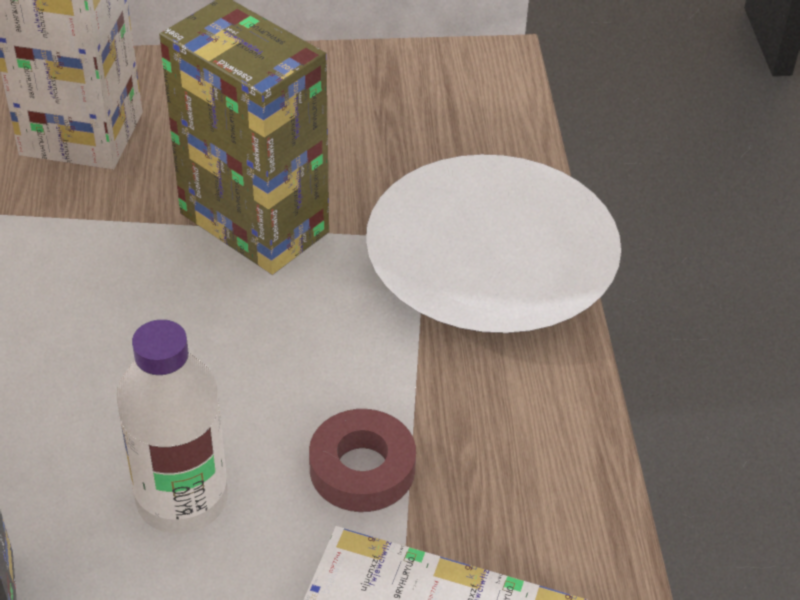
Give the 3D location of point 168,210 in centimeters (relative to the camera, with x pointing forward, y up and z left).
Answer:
(108.0, 6.7, 17.2)

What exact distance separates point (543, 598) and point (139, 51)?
61.5cm

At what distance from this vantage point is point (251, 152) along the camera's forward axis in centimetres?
96.2

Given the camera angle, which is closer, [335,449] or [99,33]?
[335,449]

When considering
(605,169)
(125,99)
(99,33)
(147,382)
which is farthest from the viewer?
(605,169)

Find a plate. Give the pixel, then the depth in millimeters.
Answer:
(493, 243), 1057 millimeters

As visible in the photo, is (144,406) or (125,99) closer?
(144,406)

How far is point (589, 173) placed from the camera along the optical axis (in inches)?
84.59

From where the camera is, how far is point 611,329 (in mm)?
1933

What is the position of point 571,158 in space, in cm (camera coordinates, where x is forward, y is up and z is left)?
(217.1, 21.2, -25.7)

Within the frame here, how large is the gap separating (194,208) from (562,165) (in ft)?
0.941

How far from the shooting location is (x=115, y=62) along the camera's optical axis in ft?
3.523

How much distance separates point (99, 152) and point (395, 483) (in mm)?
381

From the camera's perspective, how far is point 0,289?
3.343 ft

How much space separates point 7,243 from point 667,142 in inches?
53.42

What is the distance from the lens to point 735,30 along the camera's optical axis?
94.64 inches

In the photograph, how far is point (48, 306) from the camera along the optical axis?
1009mm

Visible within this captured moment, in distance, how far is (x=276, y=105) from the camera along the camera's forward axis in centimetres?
93.4
